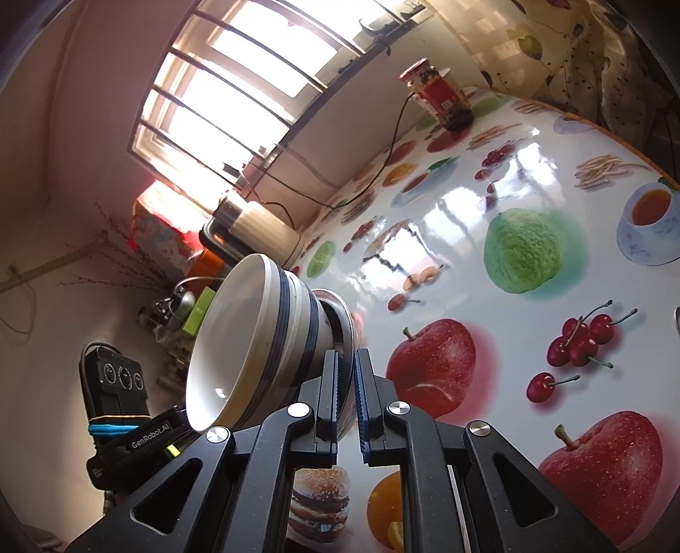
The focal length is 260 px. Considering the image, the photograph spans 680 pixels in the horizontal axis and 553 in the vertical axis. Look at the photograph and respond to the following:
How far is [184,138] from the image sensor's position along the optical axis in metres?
0.652

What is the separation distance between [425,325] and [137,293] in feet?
4.481

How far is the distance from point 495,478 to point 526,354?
0.116 m

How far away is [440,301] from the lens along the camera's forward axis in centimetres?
21.4

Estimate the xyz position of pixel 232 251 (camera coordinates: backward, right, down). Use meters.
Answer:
(-0.569, -0.250, -0.086)

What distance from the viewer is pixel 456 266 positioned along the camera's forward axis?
22.0 cm

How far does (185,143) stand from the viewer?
66.1 centimetres

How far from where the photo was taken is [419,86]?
1.032 ft

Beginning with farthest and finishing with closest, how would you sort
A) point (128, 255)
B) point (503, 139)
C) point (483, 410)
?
point (128, 255) > point (503, 139) > point (483, 410)

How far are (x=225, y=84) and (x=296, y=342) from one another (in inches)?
31.32

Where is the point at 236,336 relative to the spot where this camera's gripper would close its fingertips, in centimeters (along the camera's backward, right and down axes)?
(-4.6, -7.6, -0.2)

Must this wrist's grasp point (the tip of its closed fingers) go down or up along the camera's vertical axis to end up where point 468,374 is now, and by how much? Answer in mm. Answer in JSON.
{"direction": "down", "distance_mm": 23}

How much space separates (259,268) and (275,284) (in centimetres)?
5.0

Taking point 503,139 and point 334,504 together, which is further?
point 503,139

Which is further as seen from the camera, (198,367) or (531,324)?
(198,367)

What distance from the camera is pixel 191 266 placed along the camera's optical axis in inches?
29.75

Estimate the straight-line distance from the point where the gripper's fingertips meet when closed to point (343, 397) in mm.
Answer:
20

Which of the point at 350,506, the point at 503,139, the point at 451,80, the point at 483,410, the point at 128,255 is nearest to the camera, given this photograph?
the point at 483,410

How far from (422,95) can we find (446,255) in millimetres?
307

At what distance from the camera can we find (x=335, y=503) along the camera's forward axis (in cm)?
16.2

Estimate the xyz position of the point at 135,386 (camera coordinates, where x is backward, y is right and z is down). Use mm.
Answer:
(-185, -201, 97)

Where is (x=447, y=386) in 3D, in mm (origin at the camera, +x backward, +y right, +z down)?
(-163, 76, 69)

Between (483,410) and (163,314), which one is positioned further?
(163,314)

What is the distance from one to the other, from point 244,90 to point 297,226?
46.8 centimetres

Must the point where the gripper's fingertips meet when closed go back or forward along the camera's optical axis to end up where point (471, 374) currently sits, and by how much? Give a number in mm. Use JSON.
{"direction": "forward", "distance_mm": 24}

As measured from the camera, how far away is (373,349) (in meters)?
0.248

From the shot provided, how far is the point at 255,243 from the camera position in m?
0.595
